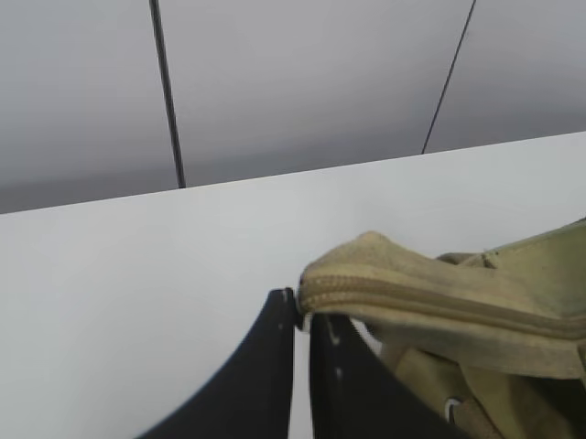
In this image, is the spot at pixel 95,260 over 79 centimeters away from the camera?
no

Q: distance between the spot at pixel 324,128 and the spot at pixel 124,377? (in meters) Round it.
~0.38 meters

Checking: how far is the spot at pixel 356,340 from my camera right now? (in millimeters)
~91 millimeters

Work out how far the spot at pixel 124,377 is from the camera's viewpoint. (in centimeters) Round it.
~34 centimeters

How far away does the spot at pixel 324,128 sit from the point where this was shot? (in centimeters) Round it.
~60 centimeters

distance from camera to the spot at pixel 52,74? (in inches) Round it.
~17 inches

